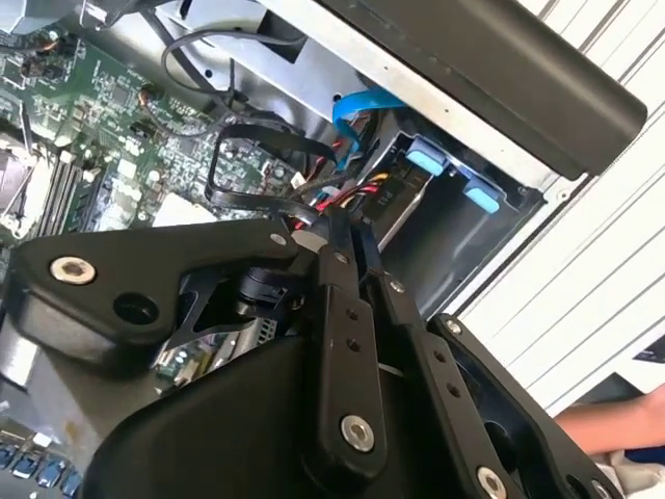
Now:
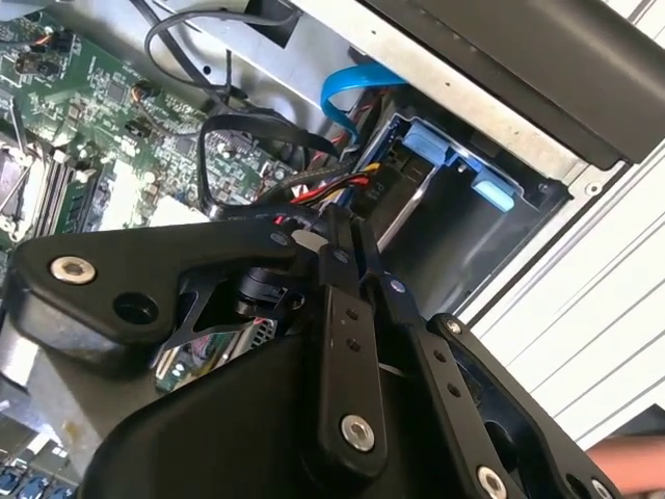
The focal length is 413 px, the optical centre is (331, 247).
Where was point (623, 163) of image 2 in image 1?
[587, 175]
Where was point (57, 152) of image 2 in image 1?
[64, 152]
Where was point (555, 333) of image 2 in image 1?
[529, 312]
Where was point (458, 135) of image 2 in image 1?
[453, 150]
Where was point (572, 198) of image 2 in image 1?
[546, 202]
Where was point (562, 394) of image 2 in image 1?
[536, 367]
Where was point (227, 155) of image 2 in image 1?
[229, 155]
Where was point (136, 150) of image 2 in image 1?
[140, 149]
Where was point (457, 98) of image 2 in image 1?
[454, 122]
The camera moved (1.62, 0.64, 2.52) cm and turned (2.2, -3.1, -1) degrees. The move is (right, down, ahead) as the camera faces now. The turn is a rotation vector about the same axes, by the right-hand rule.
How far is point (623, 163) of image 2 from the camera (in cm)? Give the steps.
Match in image 1: (587, 175)
Lens distortion: small
Corrected for the turn = (587, 175) rotated by (-2.2, 3.1, 1) degrees = (619, 194)
Disparity in y = 194 - 163 = 31 px
Pixels from centre = 194 - 247 = -53 px
Depth = (focal length * move down - pixels from centre * move ahead) / disparity = (413 * 0.64 - (-53) * 2.52) / 31 = (264.32 - (-133.56)) / 31 = 397.88 / 31 = 12.8 cm
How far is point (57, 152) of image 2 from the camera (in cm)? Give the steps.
Match in image 1: (64, 152)
Lens distortion: small
Corrected for the turn = (64, 152) rotated by (-2.2, 3.1, 1) degrees = (98, 167)
Disparity in x = 98 - 57 = 41 px
Pixels from centre = 98 - 331 = -233 px
Depth = (focal length * move right - pixels from centre * move ahead) / disparity = (413 * 1.62 - (-233) * 2.52) / 41 = (669.06 - (-587.16)) / 41 = 1256.22 / 41 = 30.6 cm
